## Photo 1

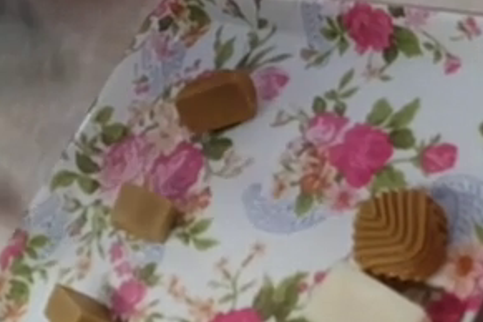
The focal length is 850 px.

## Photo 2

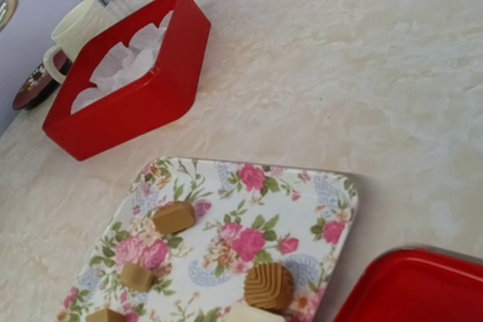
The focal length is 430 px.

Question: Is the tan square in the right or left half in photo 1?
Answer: Left

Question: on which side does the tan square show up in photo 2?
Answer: Left

